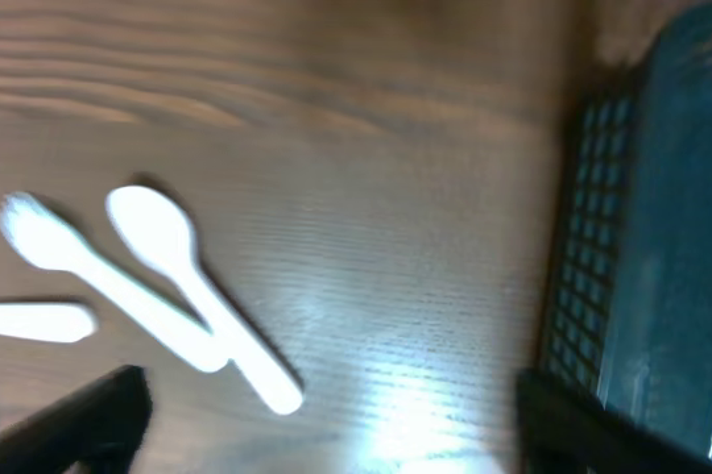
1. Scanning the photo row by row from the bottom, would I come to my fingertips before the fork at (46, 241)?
Yep.
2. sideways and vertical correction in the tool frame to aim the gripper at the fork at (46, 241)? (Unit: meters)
Left 0.166 meters / down 0.041 meters.
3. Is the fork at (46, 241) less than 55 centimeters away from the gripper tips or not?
Yep.
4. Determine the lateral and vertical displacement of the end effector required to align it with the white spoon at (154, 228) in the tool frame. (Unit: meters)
Left 0.098 meters / down 0.031 meters.
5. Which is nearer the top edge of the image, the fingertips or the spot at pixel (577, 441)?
The fingertips.
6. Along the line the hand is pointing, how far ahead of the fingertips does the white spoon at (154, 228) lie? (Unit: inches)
6.0 inches.
